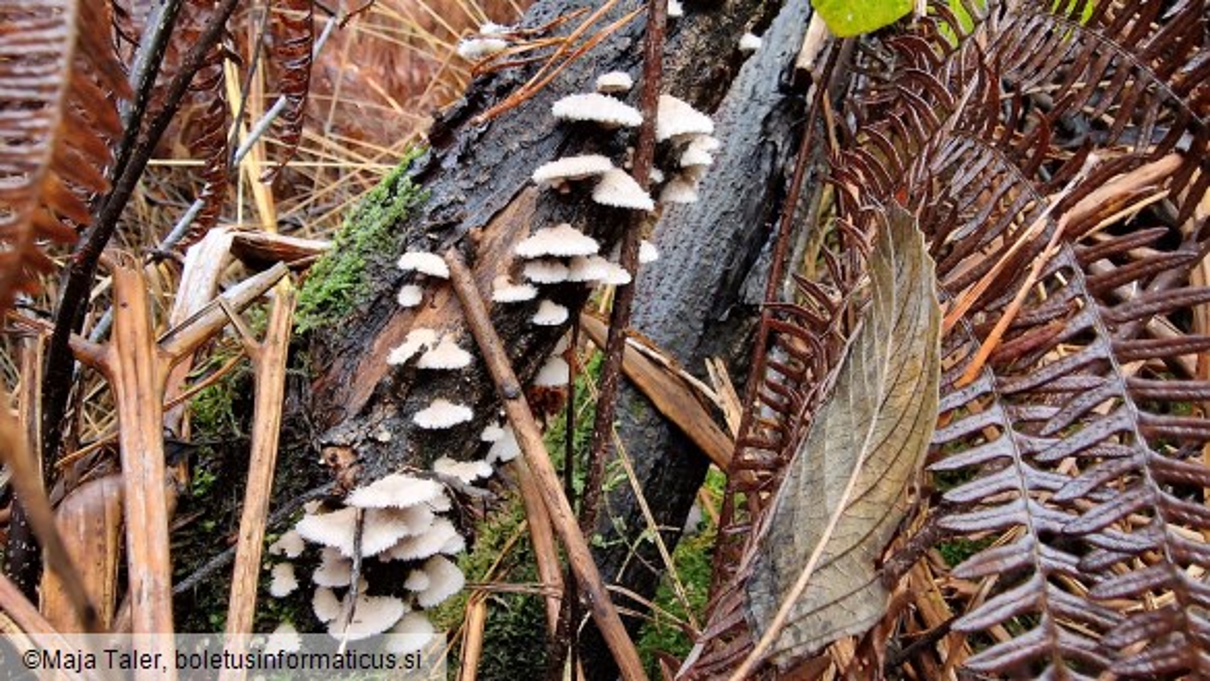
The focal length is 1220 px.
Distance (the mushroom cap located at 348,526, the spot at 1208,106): 206 millimetres.
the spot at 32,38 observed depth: 163 millimetres.
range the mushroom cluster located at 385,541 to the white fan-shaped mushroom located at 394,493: 11 millimetres.
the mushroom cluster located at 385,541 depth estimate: 267 millimetres.
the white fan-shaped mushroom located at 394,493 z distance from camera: 267 millimetres.
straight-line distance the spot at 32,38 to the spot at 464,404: 146 millimetres.
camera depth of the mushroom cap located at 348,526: 272 millimetres.
